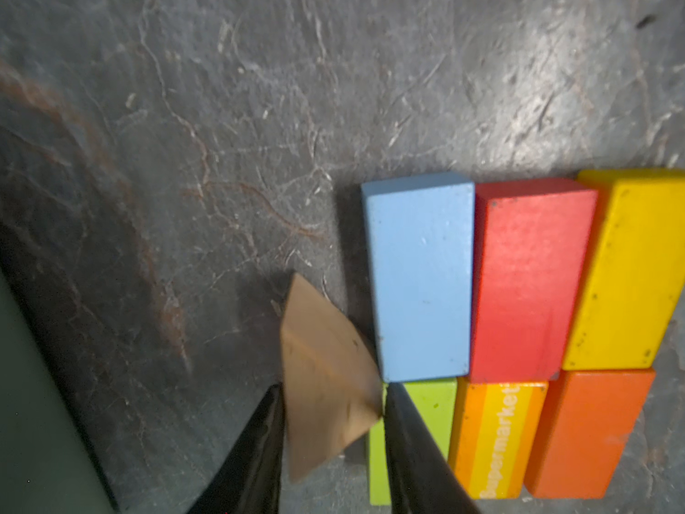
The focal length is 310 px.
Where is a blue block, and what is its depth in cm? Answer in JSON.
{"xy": [418, 272], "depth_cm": 8.9}
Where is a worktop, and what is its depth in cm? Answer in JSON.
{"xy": [175, 106], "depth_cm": 8.7}
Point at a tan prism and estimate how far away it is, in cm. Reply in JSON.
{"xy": [318, 344], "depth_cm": 9.2}
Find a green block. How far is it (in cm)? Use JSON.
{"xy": [433, 406], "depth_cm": 10.6}
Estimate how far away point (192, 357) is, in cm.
11.8
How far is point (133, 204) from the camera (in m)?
0.097
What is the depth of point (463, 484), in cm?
12.1
